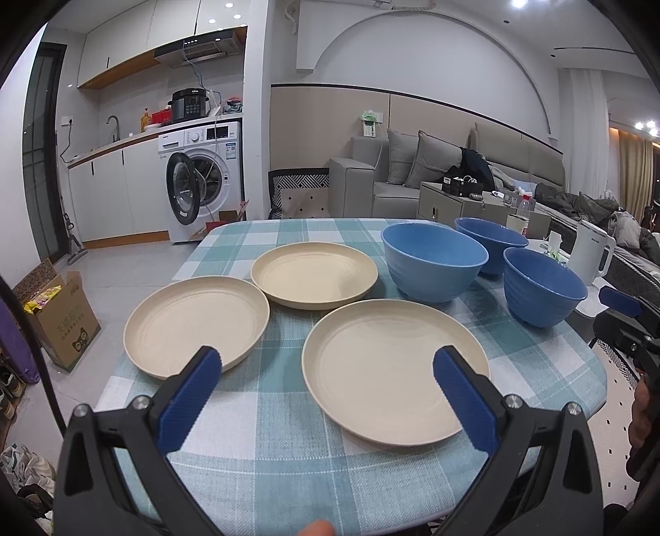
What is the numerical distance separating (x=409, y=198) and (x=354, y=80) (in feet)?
4.15

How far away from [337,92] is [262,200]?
1.18 m

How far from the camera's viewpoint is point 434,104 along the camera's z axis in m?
1.85

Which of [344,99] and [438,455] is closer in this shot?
[438,455]

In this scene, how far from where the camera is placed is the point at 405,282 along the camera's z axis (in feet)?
1.10

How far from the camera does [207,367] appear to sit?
0.09m

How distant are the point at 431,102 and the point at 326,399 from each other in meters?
2.58

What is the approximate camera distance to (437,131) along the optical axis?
198.4 centimetres

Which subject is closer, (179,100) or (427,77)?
(179,100)

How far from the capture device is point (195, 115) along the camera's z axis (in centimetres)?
134.5

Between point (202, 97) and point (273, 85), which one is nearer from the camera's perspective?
point (202, 97)

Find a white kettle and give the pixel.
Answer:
[590,251]

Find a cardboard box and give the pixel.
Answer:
[57,313]

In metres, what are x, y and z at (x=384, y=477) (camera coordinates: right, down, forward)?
(0.044, 0.160, 0.148)

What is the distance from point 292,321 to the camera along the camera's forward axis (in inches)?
12.56

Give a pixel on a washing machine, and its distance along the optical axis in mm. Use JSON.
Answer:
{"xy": [202, 185], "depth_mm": 1331}

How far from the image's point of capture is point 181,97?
4.022ft

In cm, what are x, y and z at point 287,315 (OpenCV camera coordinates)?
(-5.4, 5.5, 33.2)

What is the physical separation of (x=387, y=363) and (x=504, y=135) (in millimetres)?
2965

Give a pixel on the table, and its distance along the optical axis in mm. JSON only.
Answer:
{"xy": [256, 445], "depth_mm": 171}

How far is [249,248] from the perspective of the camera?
0.52m
